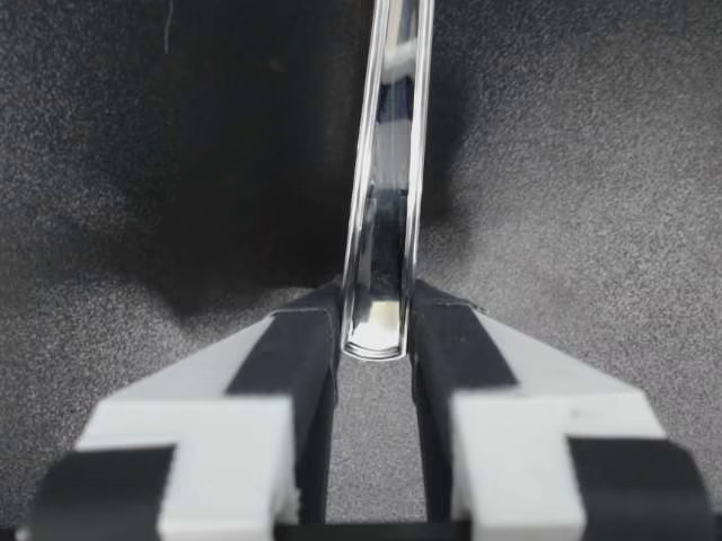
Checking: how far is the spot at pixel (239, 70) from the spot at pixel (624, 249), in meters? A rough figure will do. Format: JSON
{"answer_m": 0.10}
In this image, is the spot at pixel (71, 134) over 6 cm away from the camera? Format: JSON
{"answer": true}
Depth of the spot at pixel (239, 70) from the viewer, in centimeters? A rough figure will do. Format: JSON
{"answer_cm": 15}
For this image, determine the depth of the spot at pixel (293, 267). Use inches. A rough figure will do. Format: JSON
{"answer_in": 6}
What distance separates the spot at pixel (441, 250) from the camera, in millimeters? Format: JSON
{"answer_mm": 169}
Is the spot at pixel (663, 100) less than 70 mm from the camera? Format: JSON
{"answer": false}
